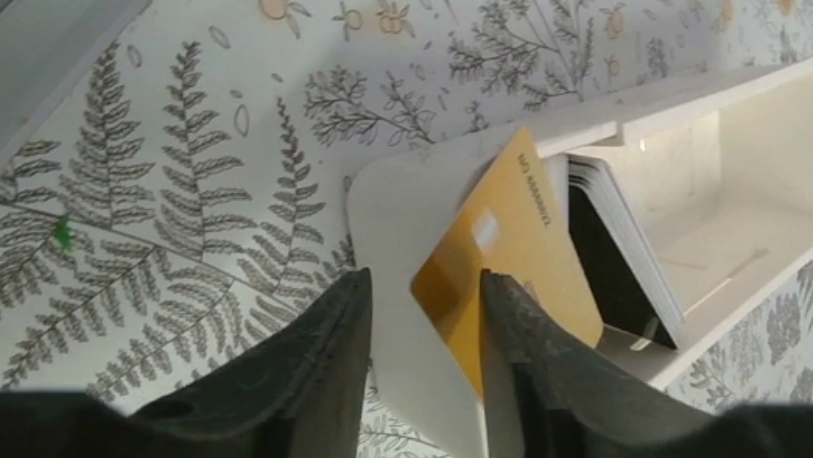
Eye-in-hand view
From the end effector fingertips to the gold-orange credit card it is 1.1 inches.
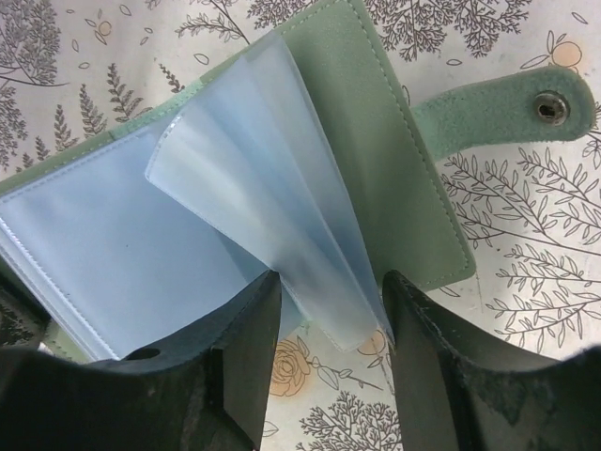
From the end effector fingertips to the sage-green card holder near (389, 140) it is 2.1 inches.
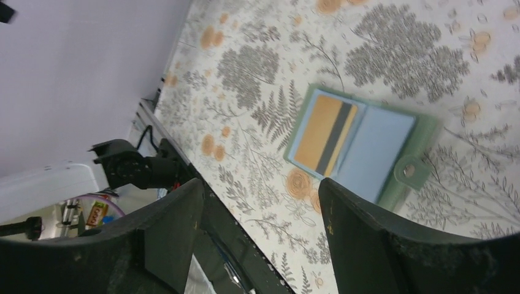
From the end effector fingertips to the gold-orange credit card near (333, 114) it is 7.1 inches.
